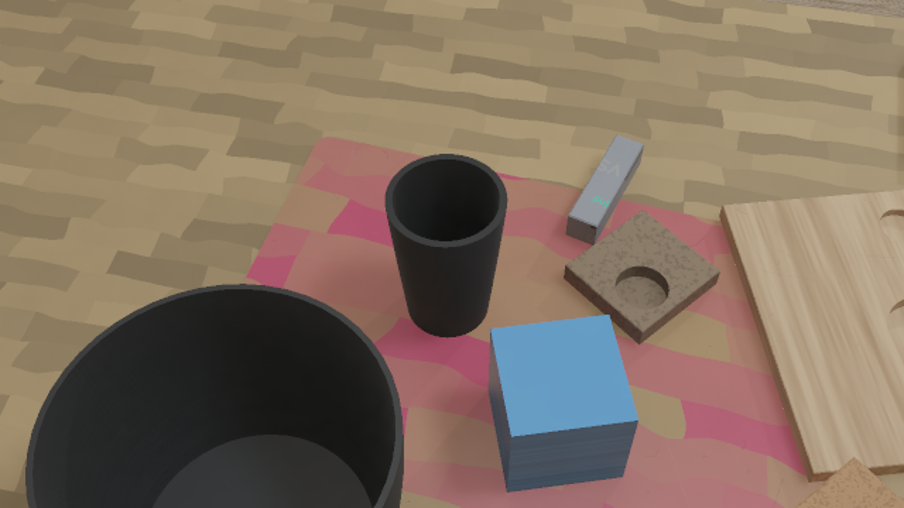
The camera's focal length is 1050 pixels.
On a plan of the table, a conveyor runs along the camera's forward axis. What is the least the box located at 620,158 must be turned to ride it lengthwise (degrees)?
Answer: 28 deg
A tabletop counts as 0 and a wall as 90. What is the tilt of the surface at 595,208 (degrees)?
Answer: 1 deg
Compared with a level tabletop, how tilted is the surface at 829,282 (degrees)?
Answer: 0 deg
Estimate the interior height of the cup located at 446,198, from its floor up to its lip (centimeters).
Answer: 8.5 centimetres
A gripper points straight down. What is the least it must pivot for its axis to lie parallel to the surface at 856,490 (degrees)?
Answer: 90 deg
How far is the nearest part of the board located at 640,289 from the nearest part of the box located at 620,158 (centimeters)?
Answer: 0.5 centimetres
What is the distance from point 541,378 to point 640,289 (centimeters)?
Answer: 12.1 centimetres
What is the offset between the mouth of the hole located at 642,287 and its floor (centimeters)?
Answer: 1.0 centimetres
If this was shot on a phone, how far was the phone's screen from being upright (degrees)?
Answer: 52 deg
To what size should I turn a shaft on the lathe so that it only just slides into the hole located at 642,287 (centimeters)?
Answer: 2.9 centimetres
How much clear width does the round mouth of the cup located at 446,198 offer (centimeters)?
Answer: 5.2 centimetres
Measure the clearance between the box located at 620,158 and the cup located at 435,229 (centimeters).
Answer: 5.8 centimetres
